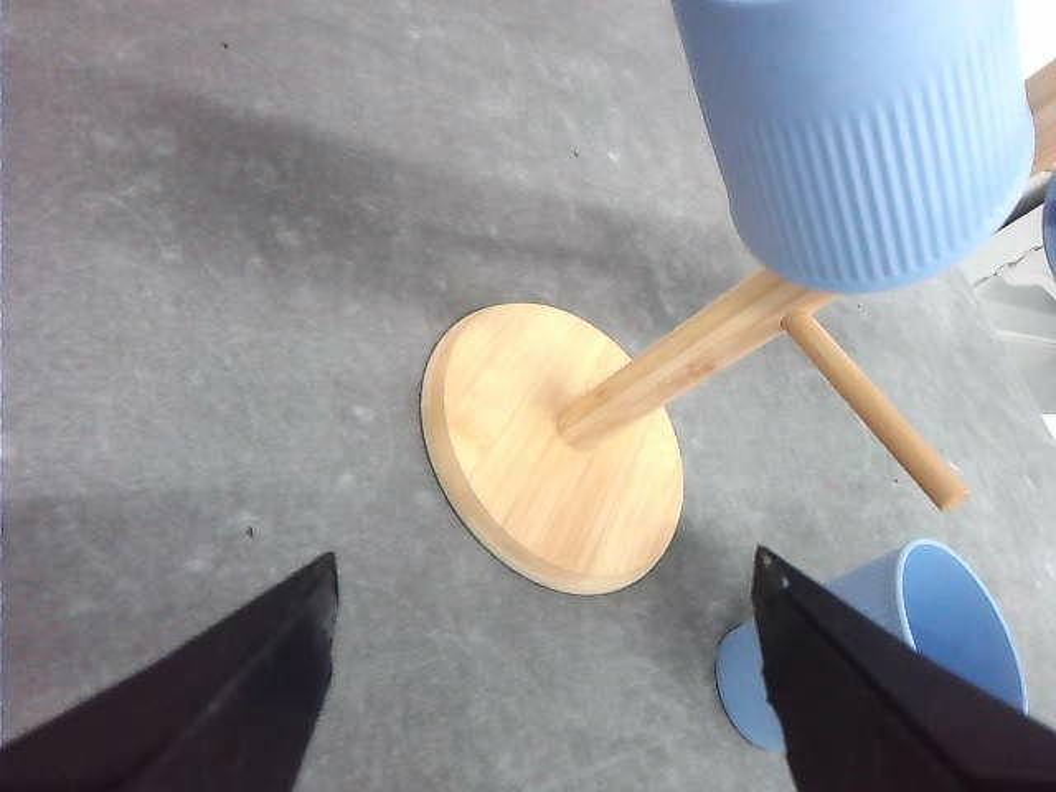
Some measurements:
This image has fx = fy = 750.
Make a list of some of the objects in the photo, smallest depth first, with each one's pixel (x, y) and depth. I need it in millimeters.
1. blue cup: [857, 146], 174 mm
2. blue cup: [921, 591], 339 mm
3. wooden mug rack: [556, 447], 356 mm

